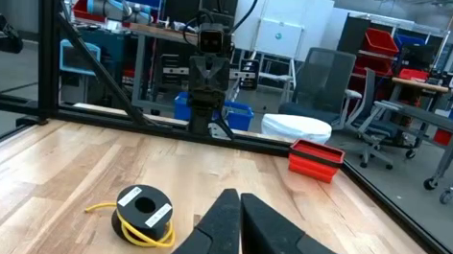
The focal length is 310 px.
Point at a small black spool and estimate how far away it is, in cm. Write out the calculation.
Location: (144, 203)
Edges: (116, 207), (167, 222)
Size in the image = √((167 - 116)² + (222 - 207)²) = 53 px
Actual size ≈ 6.1 cm
Distance from the camera = focal length × actual size / size in the image = 310 × 6.1 / 53 = 35.7 cm
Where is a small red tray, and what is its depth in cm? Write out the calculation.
Location: (315, 159)
Edges: (290, 151), (338, 167)
Size in the image = √((338 - 290)² + (167 - 151)²) = 51 px
Actual size ≈ 10.4 cm
Distance from the camera = focal length × actual size / size in the image = 310 × 10.4 / 51 = 63.2 cm
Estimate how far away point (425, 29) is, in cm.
456.5
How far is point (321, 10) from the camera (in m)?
4.447
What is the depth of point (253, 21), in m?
4.602
